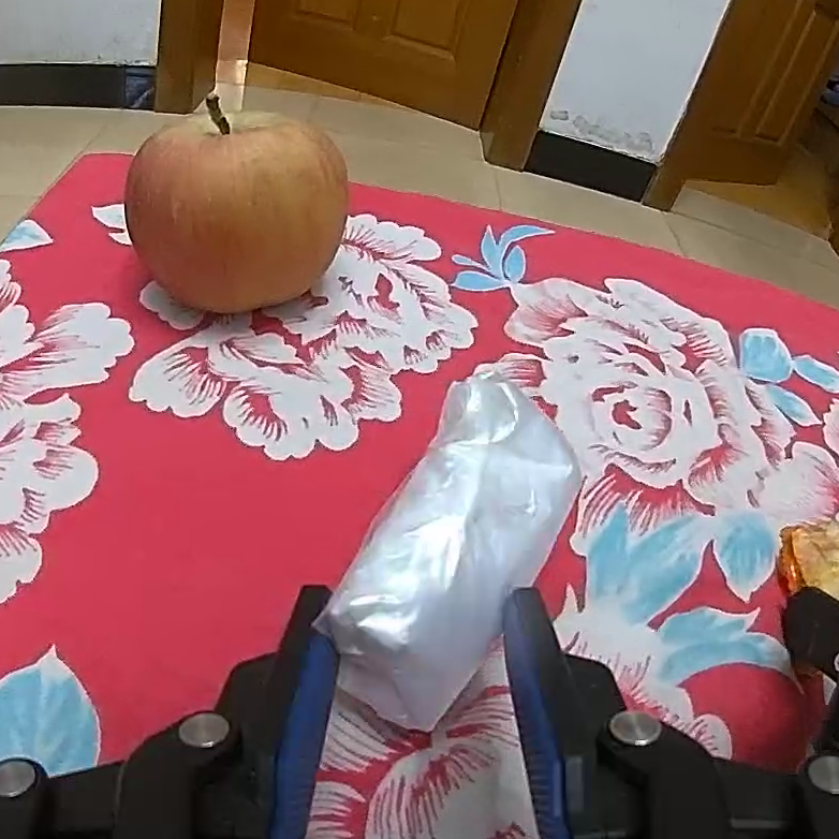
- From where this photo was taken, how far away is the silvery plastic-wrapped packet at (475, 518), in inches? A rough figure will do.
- 5 inches
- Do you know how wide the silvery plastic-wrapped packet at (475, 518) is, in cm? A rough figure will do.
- 3 centimeters
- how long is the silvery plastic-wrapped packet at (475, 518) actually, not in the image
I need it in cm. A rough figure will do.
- 7 centimeters
